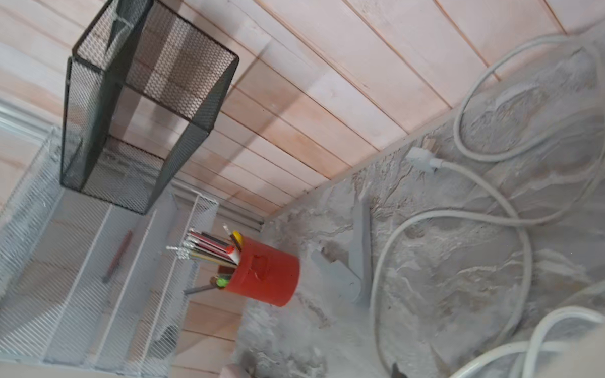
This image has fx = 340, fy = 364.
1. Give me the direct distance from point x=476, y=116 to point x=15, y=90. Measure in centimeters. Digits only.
75.3
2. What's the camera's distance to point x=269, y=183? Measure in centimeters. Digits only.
72.3
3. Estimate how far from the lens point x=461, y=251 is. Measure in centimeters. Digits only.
34.5
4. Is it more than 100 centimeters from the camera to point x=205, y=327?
Nope
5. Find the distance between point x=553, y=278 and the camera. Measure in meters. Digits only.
0.260
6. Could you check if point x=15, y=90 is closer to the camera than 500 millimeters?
Nope
